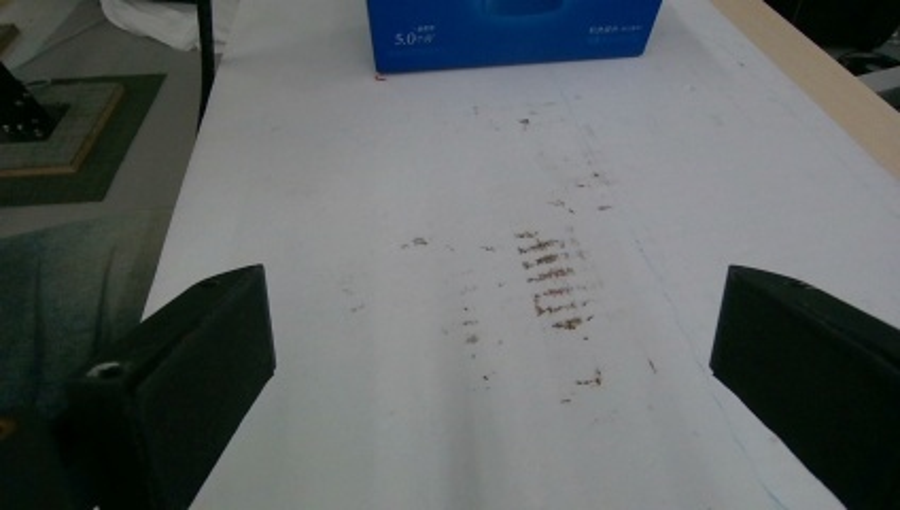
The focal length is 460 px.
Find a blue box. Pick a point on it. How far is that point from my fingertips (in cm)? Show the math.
Where the fingertips would meet: pixel (485, 281), depth ≈ 11.2 cm
Blue box: pixel (514, 32), depth ≈ 38.8 cm
Ahead = object depth - fingertip depth = 38.8 - 11.2 = 27.6 cm
Right of the fingertips ≈ 4.6 cm
Down from the fingertips ≈ -19.3 cm
Distance = sqrt(ahead^2 + right^2 + down^2) = sqrt(27.6^2 + 4.6^2 + (-19.3)^2) = 34.0 cm
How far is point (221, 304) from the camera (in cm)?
7.5
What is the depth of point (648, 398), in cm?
23.1
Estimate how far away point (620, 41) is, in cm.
40.6
